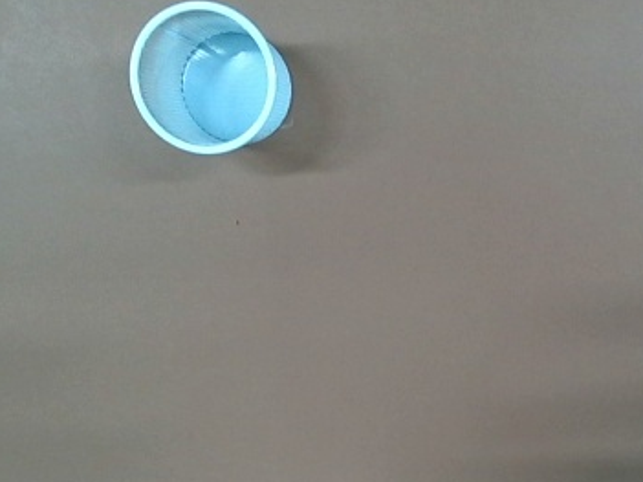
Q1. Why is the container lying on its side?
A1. It isn't; it's standing upright.

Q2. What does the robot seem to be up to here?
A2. Probably getting ready to pick up or fill the container.

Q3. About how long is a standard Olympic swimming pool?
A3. An Olympic swimming pool is 50 metres long.

Q4. What's the distance to the blue cup located at (206, 77) from the camera position in centimeters? Roughly is fine. Return JSON.
A4. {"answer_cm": 55}

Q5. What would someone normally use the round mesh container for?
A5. It's normally used to hold pens, pencils and other small desk items.

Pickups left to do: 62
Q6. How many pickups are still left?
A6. 62 pickups.

